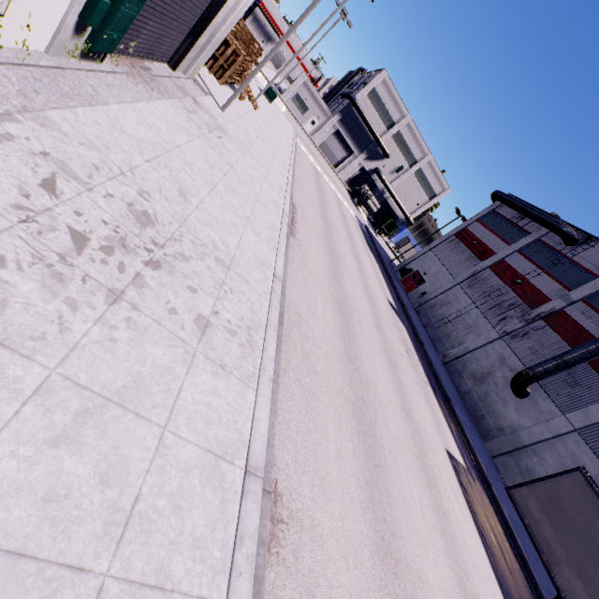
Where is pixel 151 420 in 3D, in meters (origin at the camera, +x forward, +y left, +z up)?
(3.31, 1.64, -1.34)

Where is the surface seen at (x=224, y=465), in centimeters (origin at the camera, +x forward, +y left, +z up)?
(372, 94, -207)

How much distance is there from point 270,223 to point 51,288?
757cm

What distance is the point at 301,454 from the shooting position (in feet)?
17.7

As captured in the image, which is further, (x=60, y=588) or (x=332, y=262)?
(x=332, y=262)

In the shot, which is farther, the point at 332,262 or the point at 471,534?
the point at 332,262

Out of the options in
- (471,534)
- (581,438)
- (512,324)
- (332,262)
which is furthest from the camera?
(512,324)

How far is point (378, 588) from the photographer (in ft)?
16.7

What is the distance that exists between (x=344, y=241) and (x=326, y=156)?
3994 cm

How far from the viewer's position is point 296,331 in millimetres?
7863

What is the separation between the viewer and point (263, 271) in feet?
25.1

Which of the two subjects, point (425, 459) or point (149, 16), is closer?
point (149, 16)

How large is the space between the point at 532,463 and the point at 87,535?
2342cm

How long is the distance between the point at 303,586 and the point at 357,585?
1.36m

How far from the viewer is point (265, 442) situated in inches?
175

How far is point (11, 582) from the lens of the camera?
199 centimetres

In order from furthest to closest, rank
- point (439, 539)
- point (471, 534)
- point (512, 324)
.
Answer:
point (512, 324), point (471, 534), point (439, 539)

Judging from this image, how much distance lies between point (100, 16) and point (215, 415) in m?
7.51

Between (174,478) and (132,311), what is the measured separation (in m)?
2.07

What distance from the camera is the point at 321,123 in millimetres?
51938

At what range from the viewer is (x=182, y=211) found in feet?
20.2

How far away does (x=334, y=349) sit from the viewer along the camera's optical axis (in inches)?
364

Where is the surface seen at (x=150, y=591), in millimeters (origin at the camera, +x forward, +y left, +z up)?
(2523, 1258, -2456)
